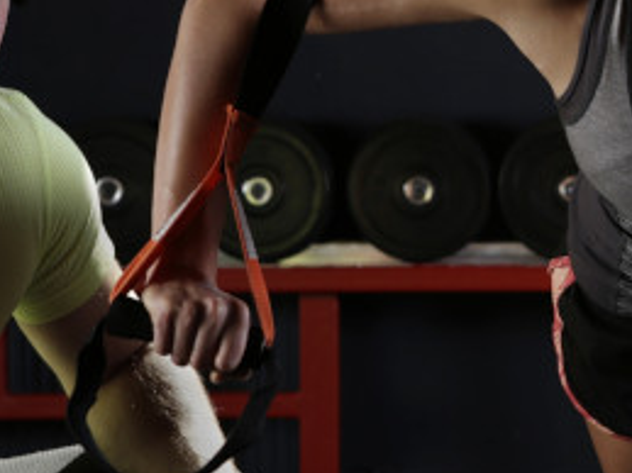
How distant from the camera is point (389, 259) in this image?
3.72 metres

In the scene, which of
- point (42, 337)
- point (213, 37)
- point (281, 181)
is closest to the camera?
point (213, 37)

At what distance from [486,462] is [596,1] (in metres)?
2.47

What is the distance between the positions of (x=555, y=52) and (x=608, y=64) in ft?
0.26

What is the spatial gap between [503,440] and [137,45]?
1093 millimetres

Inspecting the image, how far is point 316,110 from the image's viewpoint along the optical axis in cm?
389

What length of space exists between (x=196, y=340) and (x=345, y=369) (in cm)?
248

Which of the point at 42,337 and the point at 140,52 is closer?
the point at 42,337

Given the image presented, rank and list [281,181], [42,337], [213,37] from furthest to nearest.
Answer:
[281,181] > [42,337] > [213,37]

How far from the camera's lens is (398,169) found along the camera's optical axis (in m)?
3.66

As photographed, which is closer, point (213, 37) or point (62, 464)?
point (213, 37)

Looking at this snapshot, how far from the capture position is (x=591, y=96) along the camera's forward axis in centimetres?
183

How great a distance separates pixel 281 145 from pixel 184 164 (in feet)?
6.27

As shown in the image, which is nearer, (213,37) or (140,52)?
(213,37)

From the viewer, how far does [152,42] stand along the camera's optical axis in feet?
12.8

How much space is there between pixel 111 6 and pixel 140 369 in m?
1.81

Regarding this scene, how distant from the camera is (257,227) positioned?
145 inches

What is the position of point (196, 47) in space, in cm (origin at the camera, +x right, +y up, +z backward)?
(-10, 16, -178)

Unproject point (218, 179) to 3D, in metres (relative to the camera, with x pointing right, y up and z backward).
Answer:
(-0.08, 0.05, -1.73)

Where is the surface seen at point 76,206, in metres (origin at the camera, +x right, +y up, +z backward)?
(-0.26, 0.03, -2.25)

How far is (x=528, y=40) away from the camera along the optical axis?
1.88 meters

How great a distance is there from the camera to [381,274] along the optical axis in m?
3.62

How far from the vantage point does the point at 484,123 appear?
12.7 feet
